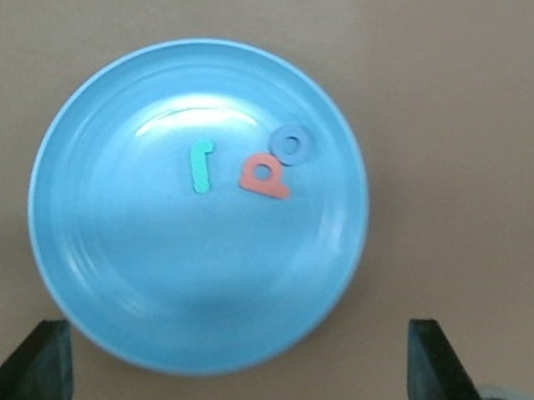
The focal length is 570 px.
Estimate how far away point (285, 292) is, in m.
0.358
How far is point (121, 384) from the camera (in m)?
0.355
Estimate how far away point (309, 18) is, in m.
0.371
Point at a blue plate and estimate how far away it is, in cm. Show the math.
Position in the image: (195, 253)
Endpoints: (30, 207), (366, 207)
Size in pixels = 366 - 30 = 336 px
True size ≈ 19.8 cm
Depth = focal length * true size / size in pixels = 570 * 19.8 / 336 = 33.6 cm
